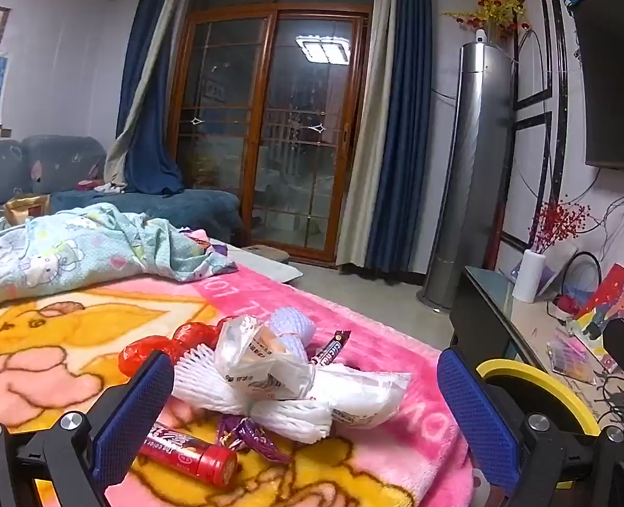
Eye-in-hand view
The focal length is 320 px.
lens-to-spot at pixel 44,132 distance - 2.10 meters.
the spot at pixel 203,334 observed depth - 0.29 meters.
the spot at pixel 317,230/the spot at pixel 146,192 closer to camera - The spot at pixel 146,192.
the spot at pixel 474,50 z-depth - 1.59 meters.
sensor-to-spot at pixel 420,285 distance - 2.39 meters.
